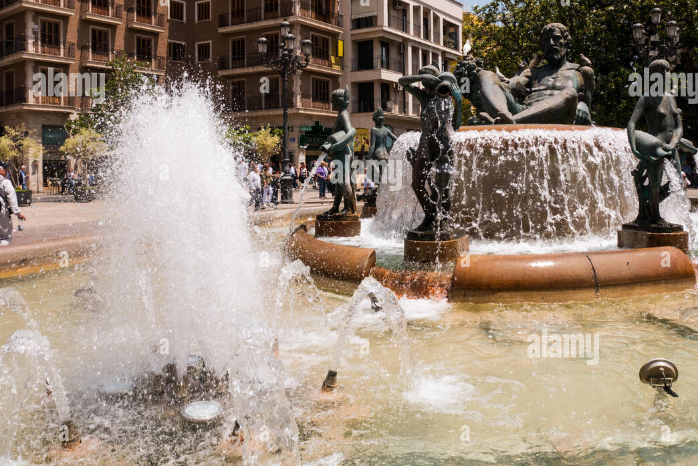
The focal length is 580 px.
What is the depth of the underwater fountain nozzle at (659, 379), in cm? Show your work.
Edge pixels: (639, 375), (678, 375)
Real size ~ 21.1 cm
Apparent size = 678 - 639 = 39 px
Distance from the camera = focal length * real size / apparent size = 580 * 21.1 / 39 = 313.8 cm
